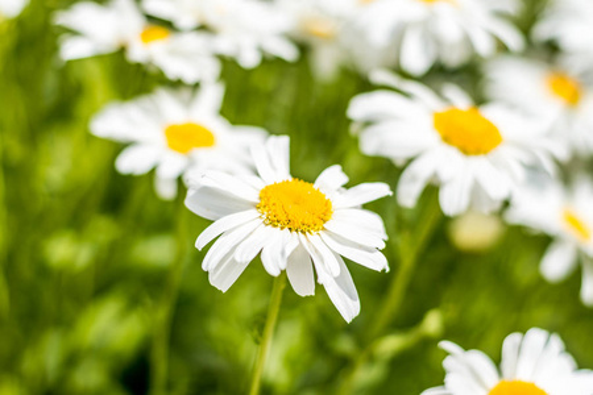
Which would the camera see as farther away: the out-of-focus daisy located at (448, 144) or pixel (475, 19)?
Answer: pixel (475, 19)
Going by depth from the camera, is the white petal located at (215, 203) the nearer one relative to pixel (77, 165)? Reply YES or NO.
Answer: YES
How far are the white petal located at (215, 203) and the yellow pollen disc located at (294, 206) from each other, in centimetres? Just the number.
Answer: 2.5
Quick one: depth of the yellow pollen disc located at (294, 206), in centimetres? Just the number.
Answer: 30.1
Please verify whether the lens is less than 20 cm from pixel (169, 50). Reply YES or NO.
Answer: NO
